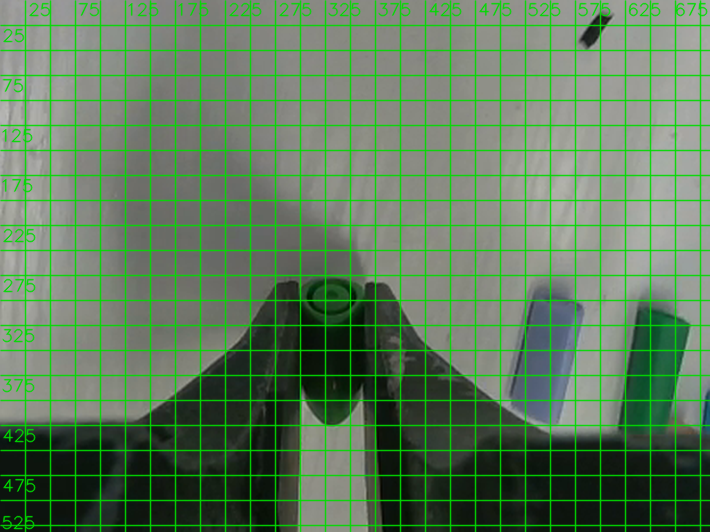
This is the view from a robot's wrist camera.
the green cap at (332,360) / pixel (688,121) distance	110 mm.
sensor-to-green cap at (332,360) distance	130 mm.
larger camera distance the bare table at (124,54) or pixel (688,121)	Pixel (688,121).
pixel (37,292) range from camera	135 mm.
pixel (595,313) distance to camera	180 mm.
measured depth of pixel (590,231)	171 mm.
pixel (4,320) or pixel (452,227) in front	Pixel (4,320).
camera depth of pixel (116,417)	149 mm.
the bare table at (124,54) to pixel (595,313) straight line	131 mm.
